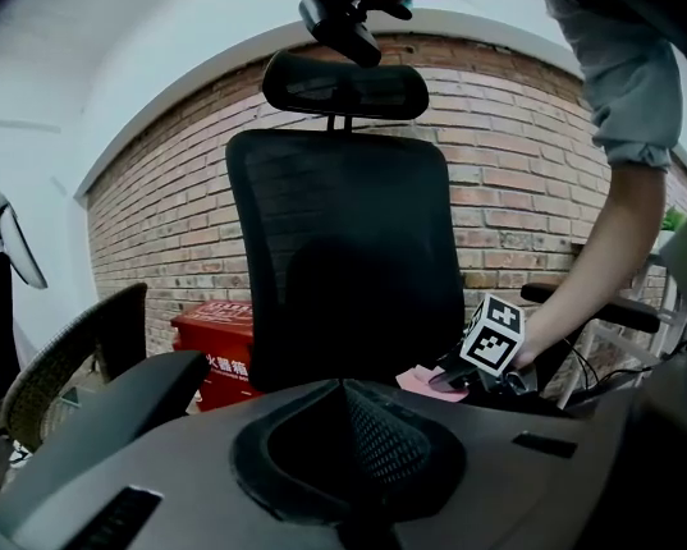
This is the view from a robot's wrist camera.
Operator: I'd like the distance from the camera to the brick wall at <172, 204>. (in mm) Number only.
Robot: 656
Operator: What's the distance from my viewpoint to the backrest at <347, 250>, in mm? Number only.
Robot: 381
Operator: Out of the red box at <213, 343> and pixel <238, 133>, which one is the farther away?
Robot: red box at <213, 343>
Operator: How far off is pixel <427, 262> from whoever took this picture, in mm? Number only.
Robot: 417
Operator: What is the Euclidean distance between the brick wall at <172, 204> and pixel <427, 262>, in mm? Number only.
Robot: 1014
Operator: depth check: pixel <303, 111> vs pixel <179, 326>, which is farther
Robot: pixel <179, 326>
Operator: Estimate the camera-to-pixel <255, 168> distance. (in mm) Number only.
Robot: 351
